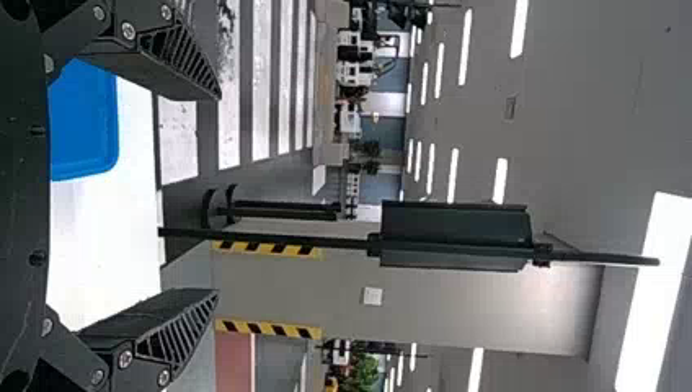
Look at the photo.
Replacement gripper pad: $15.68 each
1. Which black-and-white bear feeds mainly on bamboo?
The giant panda
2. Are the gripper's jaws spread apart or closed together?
Spread apart
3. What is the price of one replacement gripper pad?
$15.68
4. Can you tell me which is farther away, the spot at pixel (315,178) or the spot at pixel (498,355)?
The spot at pixel (315,178)
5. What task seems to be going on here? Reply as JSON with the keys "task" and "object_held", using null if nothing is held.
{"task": "positioning a gripper near a white surface with a blue item on it", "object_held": null}
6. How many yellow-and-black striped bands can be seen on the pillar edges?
Two
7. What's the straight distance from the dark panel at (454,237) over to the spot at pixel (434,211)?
Roughly 0.15 m
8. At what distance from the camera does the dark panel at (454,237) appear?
Roughly 1.63 m
